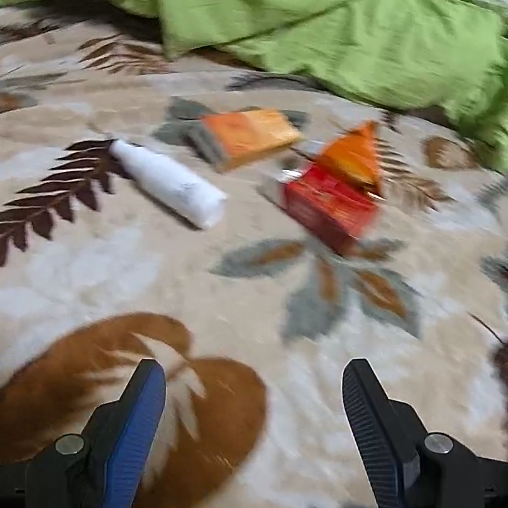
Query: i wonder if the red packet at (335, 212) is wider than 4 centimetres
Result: yes
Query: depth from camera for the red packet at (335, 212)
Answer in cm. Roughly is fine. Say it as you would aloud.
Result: thirty centimetres
